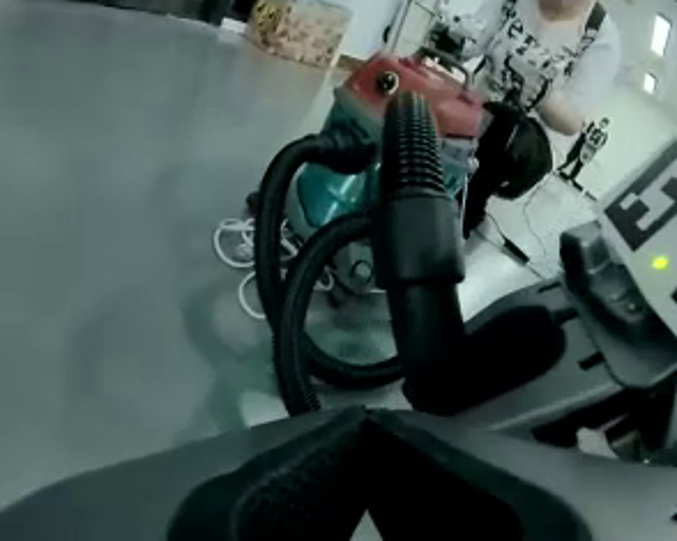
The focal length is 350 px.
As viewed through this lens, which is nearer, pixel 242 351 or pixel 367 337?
pixel 242 351

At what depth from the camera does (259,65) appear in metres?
1.805

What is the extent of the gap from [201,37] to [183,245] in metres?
1.890

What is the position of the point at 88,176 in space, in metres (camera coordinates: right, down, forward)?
(-0.546, -0.194, 0.656)

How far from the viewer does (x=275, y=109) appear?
1.377 m

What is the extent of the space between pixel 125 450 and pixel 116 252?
0.339 meters

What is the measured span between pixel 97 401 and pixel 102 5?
250.0cm

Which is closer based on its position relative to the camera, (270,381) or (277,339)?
(277,339)

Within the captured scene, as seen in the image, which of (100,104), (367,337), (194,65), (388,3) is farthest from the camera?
(388,3)

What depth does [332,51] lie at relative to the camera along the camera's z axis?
8.118ft

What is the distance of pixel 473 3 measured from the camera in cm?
303.3

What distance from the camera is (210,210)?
74.8 centimetres

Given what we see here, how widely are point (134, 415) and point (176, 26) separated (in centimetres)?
235.9

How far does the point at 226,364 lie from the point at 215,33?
7.875ft

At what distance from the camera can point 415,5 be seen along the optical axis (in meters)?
2.609

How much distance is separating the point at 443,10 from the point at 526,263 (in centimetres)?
300.0

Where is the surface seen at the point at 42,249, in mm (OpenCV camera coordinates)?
(-500, -25, 495)

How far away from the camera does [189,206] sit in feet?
2.393

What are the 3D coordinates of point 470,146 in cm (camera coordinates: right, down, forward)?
(25.2, -23.6, 60.8)

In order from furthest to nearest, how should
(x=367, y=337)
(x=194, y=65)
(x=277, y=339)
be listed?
1. (x=194, y=65)
2. (x=367, y=337)
3. (x=277, y=339)

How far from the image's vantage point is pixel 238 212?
786 mm

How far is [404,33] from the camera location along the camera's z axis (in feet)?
9.089

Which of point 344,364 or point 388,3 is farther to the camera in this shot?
point 388,3
